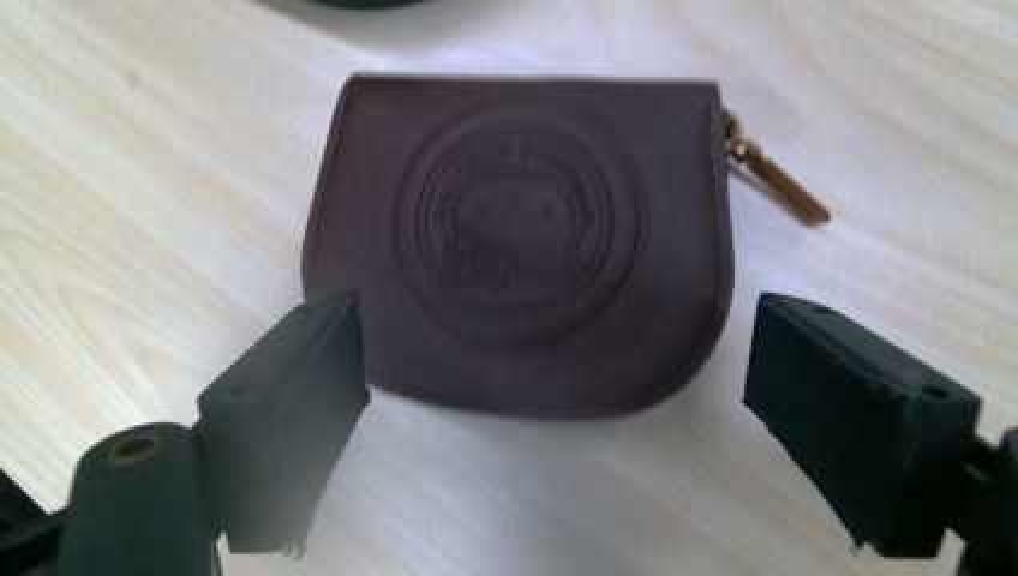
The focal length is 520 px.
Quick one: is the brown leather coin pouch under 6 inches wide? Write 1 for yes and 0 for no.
1
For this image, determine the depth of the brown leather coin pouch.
5.0 inches
